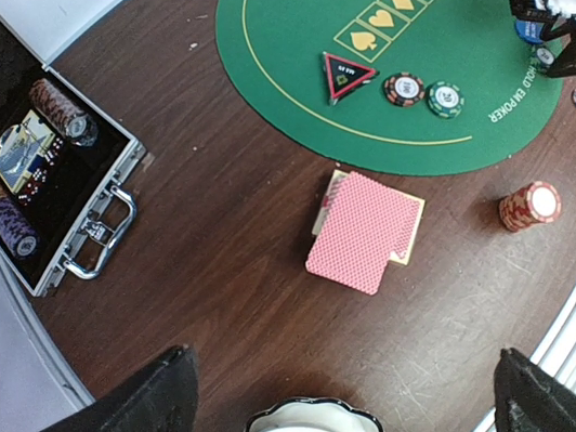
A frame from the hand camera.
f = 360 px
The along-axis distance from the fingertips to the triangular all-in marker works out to 0.337 m.
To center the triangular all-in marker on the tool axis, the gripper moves 0.002 m to the right and 0.036 m up.
